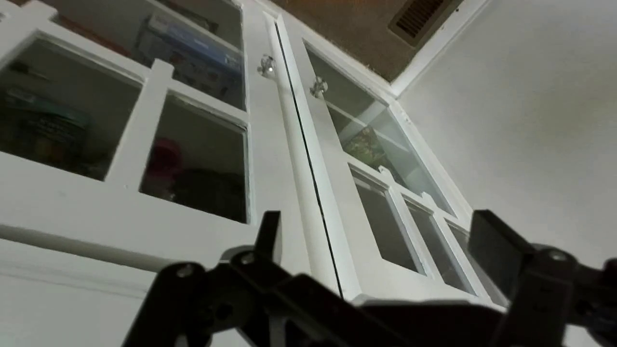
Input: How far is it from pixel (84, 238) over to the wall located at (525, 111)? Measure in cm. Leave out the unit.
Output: 91.0
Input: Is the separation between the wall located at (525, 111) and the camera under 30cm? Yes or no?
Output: no
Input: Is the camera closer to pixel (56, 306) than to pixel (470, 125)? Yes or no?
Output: yes
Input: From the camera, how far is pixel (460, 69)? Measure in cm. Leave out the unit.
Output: 104.6
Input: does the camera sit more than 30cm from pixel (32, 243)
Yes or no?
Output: no
